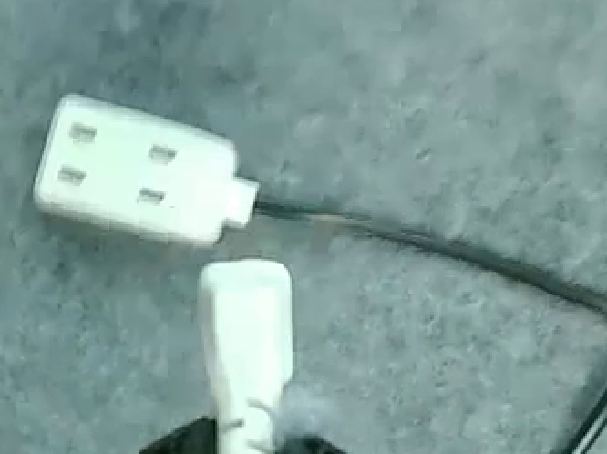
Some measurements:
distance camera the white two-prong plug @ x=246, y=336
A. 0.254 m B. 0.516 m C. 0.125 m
C.
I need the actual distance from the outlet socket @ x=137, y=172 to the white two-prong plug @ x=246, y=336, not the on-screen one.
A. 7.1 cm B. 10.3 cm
B.
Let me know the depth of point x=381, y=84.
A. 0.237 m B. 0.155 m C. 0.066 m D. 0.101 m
A.
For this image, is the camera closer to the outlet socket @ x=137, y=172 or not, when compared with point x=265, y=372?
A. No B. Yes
A.
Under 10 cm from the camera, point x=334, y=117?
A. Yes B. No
B.
